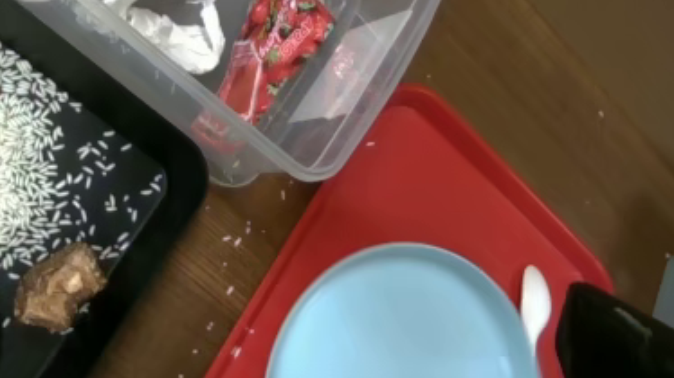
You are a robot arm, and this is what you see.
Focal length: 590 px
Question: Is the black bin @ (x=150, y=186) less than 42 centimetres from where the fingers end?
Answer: yes

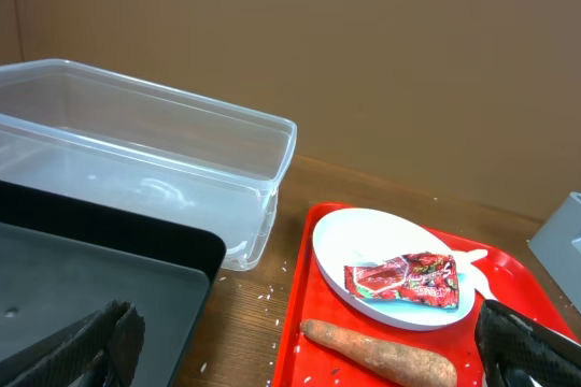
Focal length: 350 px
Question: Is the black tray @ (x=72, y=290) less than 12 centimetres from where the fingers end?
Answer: no

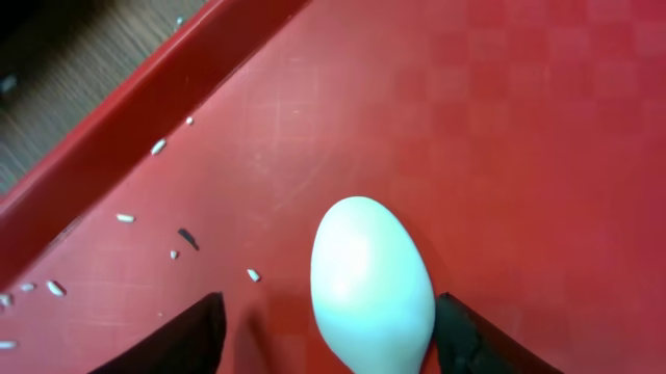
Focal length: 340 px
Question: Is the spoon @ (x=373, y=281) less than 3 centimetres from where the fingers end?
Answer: yes

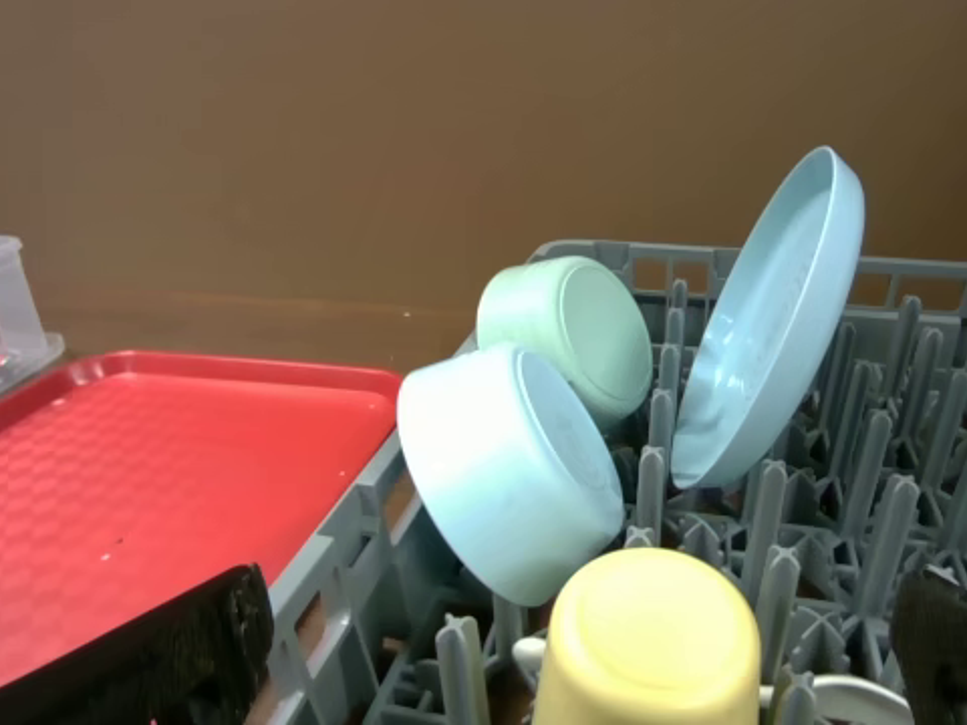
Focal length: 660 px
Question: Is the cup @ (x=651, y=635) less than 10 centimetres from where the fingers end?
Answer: yes

